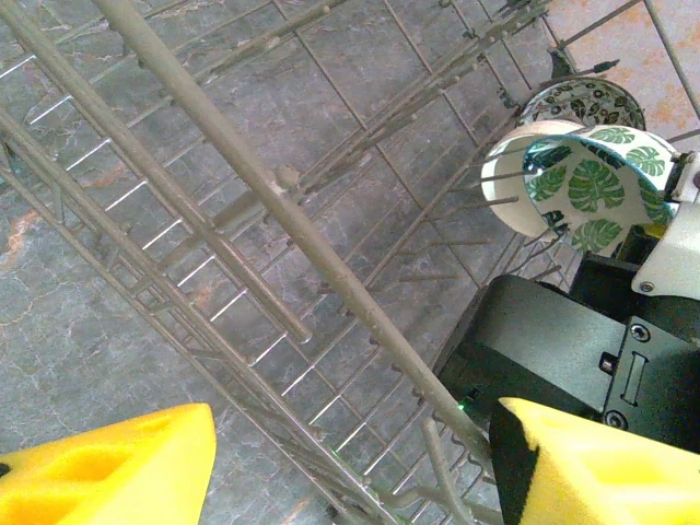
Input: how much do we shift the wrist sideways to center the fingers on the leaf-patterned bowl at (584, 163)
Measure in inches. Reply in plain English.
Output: 6.8 in right to line up with the leaf-patterned bowl at (584, 163).
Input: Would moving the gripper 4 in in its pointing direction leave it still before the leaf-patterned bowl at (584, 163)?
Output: Yes
